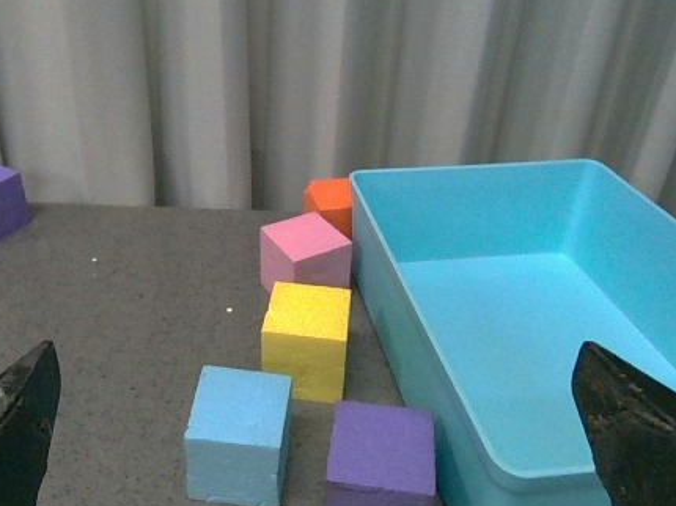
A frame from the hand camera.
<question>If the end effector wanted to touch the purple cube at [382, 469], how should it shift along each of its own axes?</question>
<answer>6.4 cm right; 22.3 cm down; 15.3 cm forward</answer>
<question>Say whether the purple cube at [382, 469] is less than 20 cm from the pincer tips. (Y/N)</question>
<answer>N</answer>
